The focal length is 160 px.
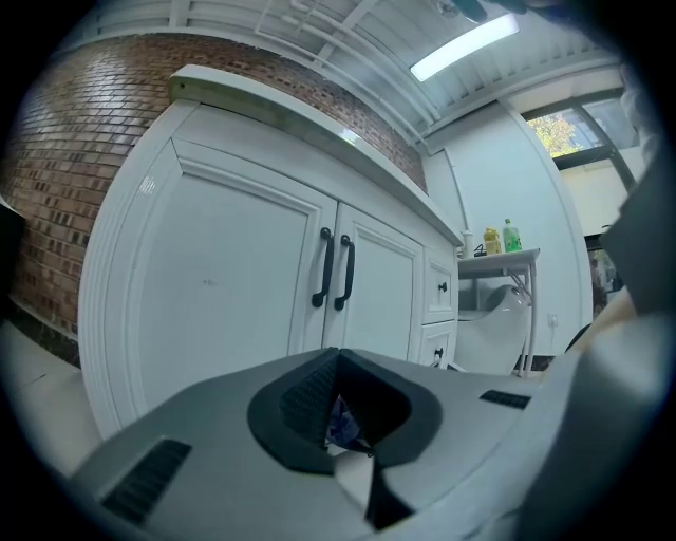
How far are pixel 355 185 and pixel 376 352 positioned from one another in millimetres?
359

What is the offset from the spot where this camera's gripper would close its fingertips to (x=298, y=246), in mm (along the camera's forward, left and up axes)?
(131, 67, 87)

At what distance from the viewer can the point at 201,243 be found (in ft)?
0.54

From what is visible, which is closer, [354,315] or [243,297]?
[243,297]

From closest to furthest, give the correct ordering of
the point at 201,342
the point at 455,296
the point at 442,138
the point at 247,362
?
the point at 201,342, the point at 247,362, the point at 455,296, the point at 442,138

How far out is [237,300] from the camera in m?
0.18

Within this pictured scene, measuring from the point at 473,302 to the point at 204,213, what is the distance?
182.9 centimetres

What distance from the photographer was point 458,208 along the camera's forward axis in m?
1.46

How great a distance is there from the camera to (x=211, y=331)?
0.533 feet

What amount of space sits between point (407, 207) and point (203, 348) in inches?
21.45

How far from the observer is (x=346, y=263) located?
0.26 meters

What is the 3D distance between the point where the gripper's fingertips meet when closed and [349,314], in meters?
0.17

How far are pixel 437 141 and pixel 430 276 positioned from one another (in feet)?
8.26

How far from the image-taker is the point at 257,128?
0.21m

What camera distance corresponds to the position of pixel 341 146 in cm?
27.4

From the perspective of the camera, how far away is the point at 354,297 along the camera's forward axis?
0.29 meters

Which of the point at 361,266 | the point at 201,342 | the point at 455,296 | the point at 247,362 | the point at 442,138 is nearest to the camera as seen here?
the point at 201,342

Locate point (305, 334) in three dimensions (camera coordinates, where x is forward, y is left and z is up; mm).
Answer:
(231, 47, -101)

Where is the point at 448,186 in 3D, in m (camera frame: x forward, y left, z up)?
(1.574, -1.349, 0.992)

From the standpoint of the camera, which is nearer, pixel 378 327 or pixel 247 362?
pixel 247 362

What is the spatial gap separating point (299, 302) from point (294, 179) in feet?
0.67

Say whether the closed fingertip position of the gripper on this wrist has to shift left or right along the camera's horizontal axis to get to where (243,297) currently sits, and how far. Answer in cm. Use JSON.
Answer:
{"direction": "left", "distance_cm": 13.0}

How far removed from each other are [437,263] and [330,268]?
46.0cm

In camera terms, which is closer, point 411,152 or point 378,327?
point 378,327

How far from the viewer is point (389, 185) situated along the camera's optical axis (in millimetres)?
367

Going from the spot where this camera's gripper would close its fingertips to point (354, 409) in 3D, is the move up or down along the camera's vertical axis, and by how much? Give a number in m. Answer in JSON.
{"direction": "down", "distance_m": 0.036}

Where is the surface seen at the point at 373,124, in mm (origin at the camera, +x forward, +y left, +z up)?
(1368, -400, 1579)
